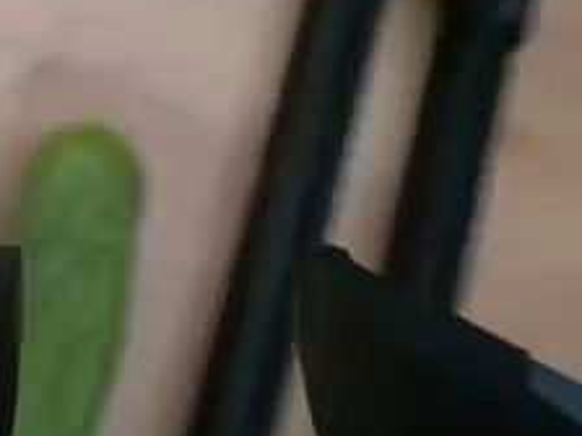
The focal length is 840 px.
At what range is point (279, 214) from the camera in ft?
0.894

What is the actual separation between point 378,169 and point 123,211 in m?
0.107

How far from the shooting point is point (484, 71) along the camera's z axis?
313mm

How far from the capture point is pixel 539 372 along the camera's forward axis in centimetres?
8.2

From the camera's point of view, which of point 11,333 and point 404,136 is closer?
point 11,333

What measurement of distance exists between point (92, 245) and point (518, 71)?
0.204 meters

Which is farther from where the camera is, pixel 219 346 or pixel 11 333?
pixel 219 346

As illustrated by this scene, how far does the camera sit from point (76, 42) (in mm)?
245

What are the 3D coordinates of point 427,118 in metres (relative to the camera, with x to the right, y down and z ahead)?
(0.045, -0.035, 0.308)

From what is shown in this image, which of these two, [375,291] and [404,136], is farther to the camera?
[404,136]

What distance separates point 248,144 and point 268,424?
0.287 ft

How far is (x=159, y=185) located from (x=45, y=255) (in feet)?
0.189

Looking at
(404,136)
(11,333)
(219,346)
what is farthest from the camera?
(404,136)

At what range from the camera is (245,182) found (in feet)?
0.912

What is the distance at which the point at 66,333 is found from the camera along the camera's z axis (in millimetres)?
209

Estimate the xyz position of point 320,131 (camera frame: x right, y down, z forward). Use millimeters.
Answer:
(8, -28, 278)

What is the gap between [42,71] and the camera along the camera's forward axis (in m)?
0.238

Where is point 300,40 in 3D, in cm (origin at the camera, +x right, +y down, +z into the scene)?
(0.2, -6.1, 29.2)

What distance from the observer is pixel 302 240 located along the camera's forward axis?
273 millimetres

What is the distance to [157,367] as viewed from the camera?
0.257 meters

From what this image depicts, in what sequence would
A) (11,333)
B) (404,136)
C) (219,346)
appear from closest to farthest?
(11,333)
(219,346)
(404,136)

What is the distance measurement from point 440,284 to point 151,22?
0.128 meters

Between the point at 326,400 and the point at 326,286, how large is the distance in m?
0.013
